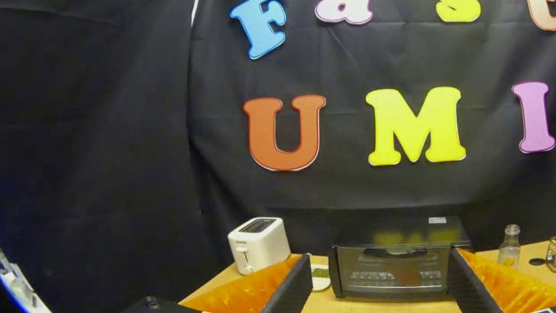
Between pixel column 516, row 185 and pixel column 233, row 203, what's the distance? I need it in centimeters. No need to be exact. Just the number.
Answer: 104
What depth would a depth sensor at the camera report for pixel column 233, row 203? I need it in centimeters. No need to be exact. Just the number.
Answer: 110
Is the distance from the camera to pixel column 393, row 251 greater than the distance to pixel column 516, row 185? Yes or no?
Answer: no
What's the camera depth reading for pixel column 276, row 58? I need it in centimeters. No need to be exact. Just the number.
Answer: 103
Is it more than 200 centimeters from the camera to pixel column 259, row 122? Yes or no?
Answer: no
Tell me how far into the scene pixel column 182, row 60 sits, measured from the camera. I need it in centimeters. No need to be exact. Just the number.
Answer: 105
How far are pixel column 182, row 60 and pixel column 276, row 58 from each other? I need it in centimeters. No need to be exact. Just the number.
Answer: 39
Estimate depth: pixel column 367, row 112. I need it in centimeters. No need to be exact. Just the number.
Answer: 92
